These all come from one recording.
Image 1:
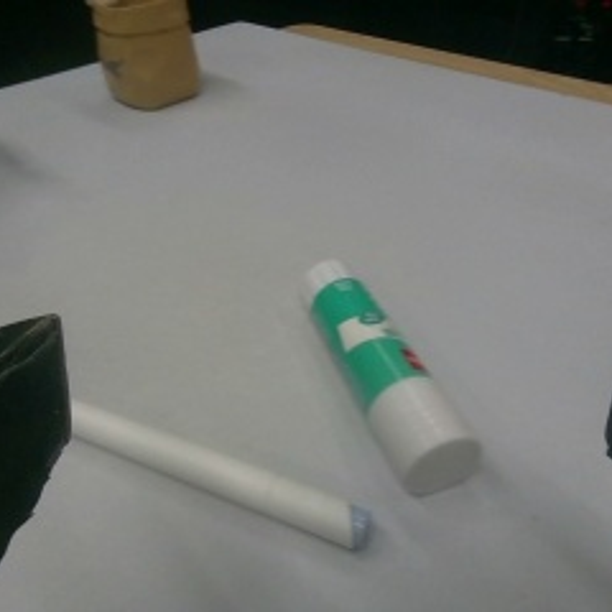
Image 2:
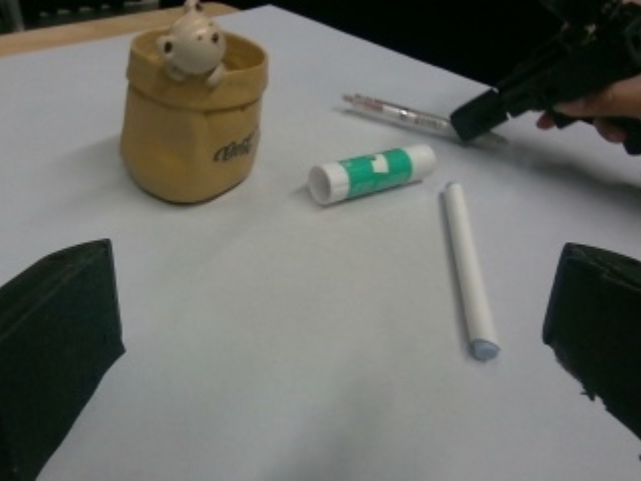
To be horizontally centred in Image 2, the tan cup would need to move right.
